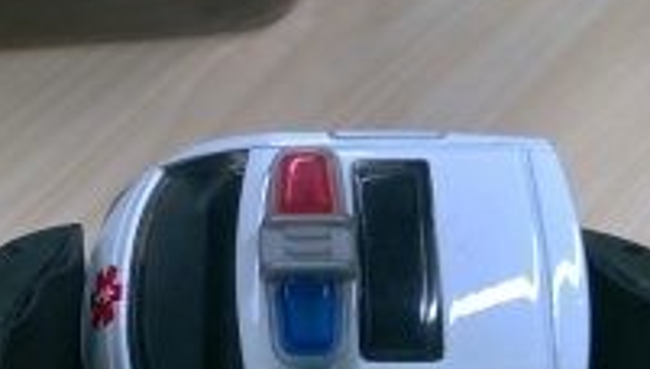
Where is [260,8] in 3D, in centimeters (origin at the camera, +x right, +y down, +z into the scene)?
(-2.2, -5.7, 23.3)

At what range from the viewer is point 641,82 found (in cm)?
23.7

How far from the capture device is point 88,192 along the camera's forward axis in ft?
0.682

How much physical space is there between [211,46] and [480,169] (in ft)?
0.559

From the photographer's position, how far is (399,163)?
0.084 meters

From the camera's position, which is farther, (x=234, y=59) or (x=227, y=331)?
(x=234, y=59)

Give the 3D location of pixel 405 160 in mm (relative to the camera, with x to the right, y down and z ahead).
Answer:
(9, -3, 84)

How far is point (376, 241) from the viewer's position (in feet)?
0.255

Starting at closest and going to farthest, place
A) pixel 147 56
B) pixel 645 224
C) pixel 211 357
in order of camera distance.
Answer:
1. pixel 211 357
2. pixel 645 224
3. pixel 147 56

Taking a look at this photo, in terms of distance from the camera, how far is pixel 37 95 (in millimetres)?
226

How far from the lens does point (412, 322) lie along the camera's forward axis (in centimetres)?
7.3

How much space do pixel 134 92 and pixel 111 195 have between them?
0.039 m

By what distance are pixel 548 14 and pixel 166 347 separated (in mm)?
213

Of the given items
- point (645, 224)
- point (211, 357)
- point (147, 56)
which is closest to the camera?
point (211, 357)

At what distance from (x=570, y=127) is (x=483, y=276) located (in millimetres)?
163

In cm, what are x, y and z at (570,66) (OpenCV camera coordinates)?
(7.9, -3.8, 24.0)

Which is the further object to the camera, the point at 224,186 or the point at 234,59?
the point at 234,59

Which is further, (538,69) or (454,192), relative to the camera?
(538,69)

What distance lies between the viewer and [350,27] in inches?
9.63

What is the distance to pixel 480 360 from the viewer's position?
7.2cm

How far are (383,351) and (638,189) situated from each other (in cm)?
16.9

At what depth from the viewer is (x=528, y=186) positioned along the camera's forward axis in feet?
0.275

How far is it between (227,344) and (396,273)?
1.9cm
